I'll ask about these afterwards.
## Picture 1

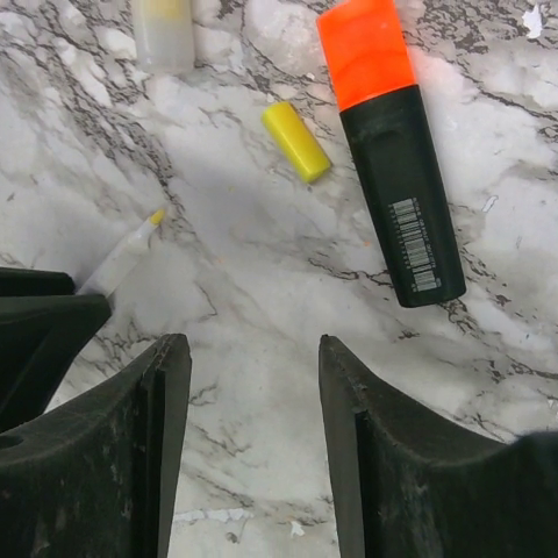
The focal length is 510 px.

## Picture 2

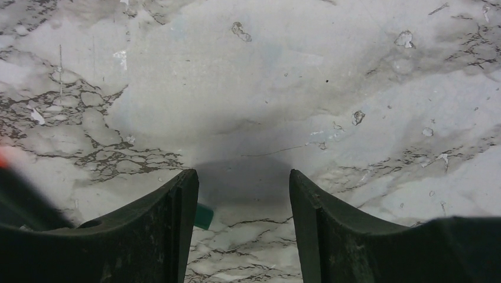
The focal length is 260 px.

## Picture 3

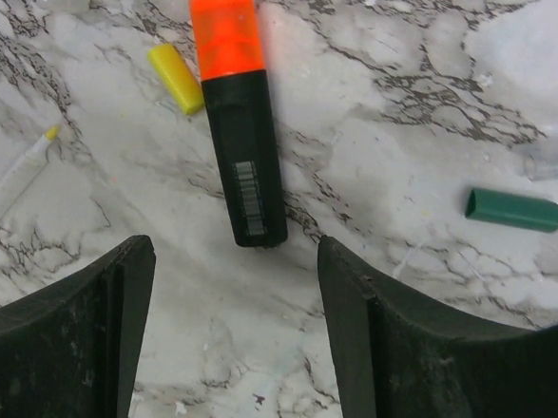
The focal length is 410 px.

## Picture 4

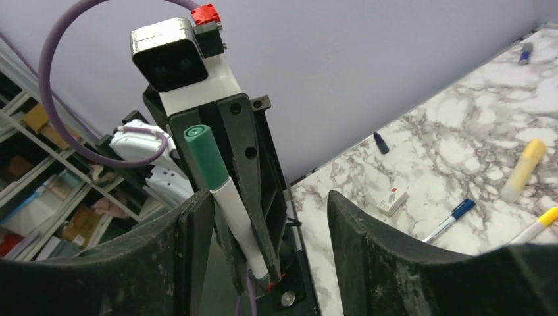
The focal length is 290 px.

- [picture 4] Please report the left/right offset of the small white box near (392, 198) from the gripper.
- 216 millimeters to the right
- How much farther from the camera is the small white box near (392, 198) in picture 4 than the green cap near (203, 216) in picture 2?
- 374 millimeters
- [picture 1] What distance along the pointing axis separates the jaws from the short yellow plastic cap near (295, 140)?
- approximately 78 millimeters
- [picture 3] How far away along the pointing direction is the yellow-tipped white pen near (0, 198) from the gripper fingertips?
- approximately 56 millimeters
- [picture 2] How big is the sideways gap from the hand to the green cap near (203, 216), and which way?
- 25 millimeters to the left
